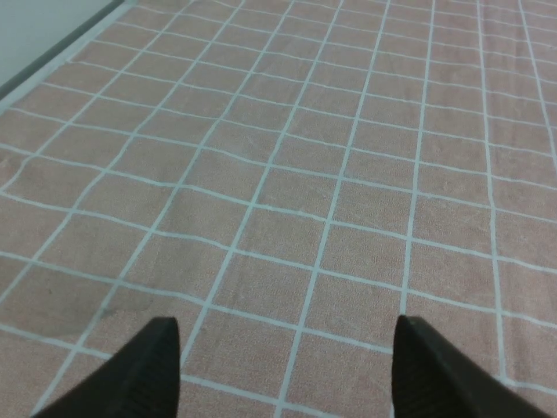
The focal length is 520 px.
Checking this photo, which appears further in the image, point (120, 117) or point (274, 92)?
point (274, 92)

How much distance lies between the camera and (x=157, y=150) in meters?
0.345

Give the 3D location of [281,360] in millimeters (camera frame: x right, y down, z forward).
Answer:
(1, 69, 239)

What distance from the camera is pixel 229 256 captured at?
0.929ft

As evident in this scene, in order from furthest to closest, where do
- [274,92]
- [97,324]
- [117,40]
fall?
[117,40] > [274,92] > [97,324]

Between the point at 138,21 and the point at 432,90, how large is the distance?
0.271 m

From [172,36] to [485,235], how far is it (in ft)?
1.037

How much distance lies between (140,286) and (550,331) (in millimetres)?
207

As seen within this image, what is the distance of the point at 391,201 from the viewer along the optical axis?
12.95 inches

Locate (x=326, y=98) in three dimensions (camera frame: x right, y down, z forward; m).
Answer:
(0.038, -0.086, 0.412)

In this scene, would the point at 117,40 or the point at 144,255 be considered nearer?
the point at 144,255

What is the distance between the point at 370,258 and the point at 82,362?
0.511 ft

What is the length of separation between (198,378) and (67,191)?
14.7cm

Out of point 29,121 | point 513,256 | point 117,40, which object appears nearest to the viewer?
point 513,256

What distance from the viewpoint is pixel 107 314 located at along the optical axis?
24.9 cm

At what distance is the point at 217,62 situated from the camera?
440 millimetres

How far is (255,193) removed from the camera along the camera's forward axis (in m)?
0.323

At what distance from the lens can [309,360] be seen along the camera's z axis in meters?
0.241

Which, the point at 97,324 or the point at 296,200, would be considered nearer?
the point at 97,324

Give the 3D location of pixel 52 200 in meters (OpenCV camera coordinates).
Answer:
(-0.131, -0.005, 0.302)

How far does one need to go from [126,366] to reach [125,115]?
0.308 meters

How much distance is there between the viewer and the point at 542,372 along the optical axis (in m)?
0.249

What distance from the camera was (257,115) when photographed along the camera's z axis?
38.7 cm
